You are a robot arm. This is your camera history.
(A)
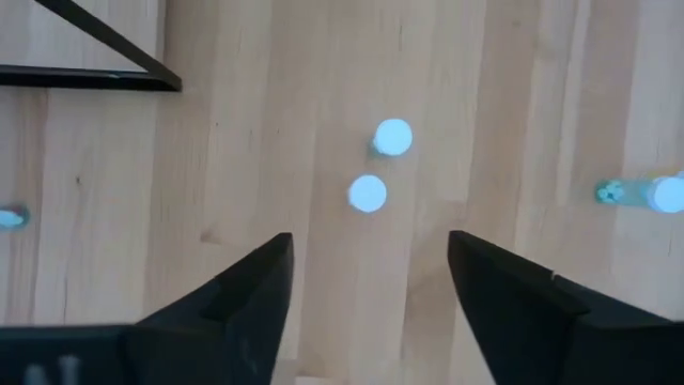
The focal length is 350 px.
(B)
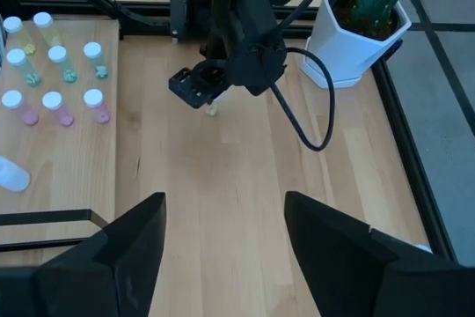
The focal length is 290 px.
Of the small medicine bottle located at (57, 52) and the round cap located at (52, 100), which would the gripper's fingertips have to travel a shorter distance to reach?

the round cap

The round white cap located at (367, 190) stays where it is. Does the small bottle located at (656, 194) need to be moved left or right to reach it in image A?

left

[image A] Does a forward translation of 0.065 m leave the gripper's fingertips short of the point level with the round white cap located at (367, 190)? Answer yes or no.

yes

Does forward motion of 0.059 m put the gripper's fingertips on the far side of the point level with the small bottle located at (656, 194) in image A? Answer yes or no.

no

